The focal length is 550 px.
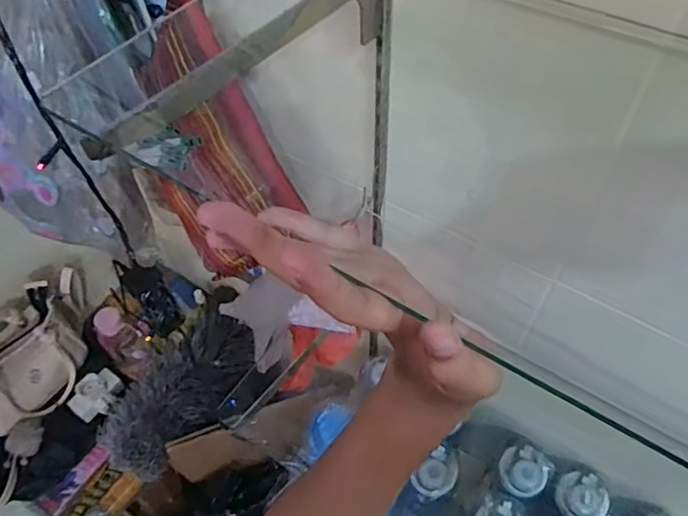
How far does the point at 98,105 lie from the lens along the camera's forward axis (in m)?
0.572

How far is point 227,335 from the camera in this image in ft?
3.353

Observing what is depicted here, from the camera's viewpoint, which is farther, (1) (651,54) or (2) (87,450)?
(2) (87,450)

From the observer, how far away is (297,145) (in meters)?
0.625

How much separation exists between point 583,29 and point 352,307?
0.279 meters

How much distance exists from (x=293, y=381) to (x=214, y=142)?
40.4 centimetres

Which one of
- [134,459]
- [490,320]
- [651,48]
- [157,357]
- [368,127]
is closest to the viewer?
[651,48]

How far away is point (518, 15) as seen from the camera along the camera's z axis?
1.239 ft

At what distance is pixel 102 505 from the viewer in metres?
0.973

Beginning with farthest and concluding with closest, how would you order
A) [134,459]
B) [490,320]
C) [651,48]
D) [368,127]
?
1. [134,459]
2. [490,320]
3. [368,127]
4. [651,48]

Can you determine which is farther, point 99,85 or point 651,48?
point 99,85

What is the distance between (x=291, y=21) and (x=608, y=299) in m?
0.388

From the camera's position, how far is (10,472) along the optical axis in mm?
975

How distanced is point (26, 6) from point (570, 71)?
52.1 cm

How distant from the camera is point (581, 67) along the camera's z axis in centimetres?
37.7

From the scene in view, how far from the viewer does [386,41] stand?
0.452 metres

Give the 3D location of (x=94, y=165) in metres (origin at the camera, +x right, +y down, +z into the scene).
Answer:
(-0.296, -0.110, 0.654)

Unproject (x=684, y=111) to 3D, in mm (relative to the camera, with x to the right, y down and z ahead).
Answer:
(221, -94, 358)

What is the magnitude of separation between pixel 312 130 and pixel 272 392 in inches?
11.55

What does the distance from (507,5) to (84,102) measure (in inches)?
16.43

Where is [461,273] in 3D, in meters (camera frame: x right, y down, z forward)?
(0.135, 0.017, 0.634)

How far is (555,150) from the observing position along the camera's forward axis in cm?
42.9

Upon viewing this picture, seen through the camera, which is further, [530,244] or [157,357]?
[157,357]
